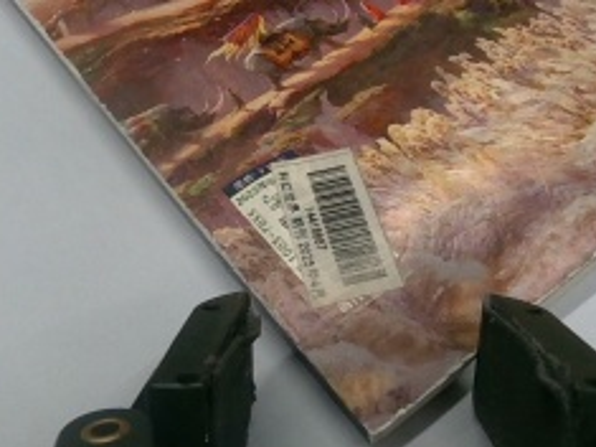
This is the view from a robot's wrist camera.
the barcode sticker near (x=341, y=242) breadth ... 2 centimetres
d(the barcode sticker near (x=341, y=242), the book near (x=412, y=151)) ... 3 centimetres
